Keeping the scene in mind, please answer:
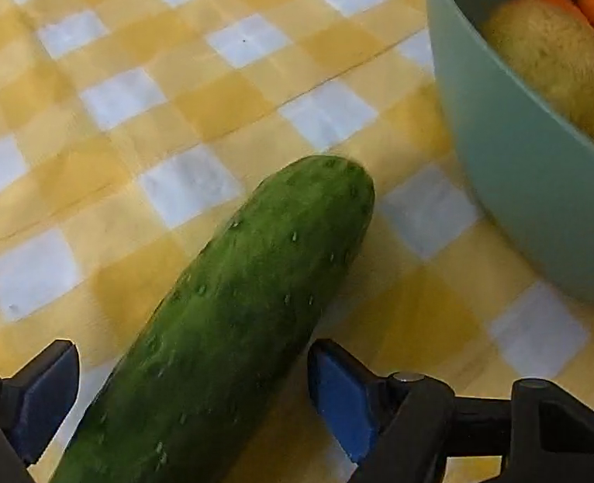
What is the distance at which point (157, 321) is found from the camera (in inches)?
5.60

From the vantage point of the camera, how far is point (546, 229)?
0.151 m

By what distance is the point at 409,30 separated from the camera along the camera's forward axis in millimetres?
250

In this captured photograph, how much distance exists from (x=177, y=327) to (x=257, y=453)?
46mm

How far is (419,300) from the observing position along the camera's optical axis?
18.1 centimetres

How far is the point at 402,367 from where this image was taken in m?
0.169

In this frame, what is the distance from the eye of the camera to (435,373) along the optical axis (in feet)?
0.551

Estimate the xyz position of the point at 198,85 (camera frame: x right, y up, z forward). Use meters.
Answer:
(-0.039, 0.064, 0.228)

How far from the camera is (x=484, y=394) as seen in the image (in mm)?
165

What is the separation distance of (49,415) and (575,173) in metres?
0.131

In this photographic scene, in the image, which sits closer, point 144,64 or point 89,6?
point 144,64

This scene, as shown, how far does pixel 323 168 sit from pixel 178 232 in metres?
0.055

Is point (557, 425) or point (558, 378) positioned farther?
point (558, 378)

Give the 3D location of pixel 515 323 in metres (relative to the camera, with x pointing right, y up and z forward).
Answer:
(0.071, -0.026, 0.177)

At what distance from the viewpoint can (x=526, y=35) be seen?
0.160 metres

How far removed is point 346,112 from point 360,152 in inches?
0.81

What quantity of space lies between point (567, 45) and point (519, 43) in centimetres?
1.5

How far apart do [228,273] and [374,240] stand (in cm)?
6.4

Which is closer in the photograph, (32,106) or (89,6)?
(32,106)

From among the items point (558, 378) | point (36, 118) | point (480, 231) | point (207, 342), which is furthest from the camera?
point (36, 118)

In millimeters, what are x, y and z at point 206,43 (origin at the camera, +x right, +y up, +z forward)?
(-38, 87, 242)

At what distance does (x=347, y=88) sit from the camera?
0.229 meters

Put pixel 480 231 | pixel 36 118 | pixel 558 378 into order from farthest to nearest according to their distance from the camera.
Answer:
pixel 36 118 → pixel 480 231 → pixel 558 378
